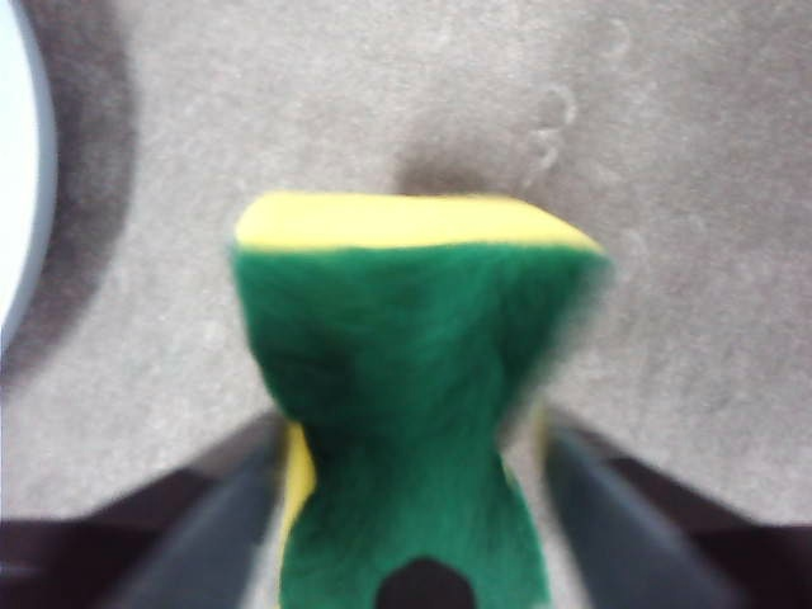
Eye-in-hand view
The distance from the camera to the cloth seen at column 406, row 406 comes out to 12.7 cm.
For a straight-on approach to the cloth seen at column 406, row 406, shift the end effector 0.2 cm to the left and 0.5 cm up.
